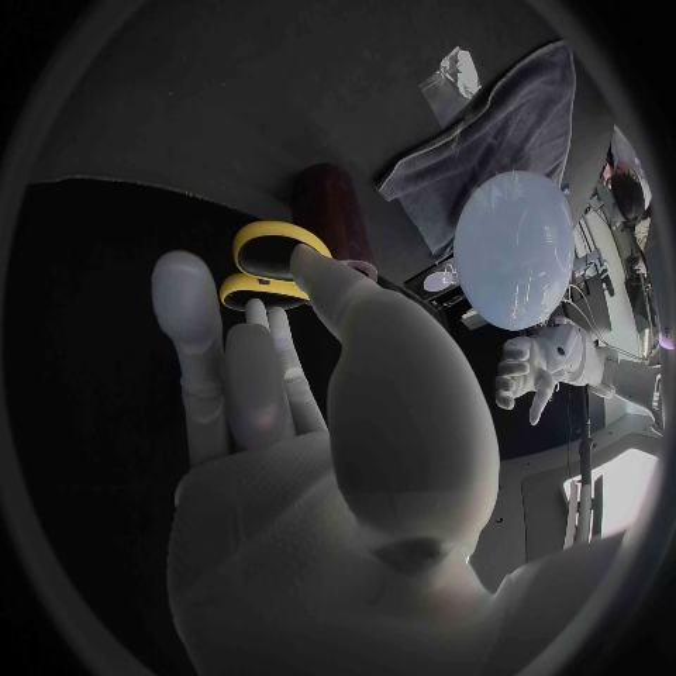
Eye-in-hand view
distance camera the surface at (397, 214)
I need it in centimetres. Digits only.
26.6

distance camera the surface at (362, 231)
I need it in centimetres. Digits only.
17.4

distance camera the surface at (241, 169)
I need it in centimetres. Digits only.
15.8

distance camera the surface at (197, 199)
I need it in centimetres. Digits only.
16.5

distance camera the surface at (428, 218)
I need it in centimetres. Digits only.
27.2

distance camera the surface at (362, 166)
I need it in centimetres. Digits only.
18.8

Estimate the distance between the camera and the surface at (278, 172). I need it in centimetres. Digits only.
17.5

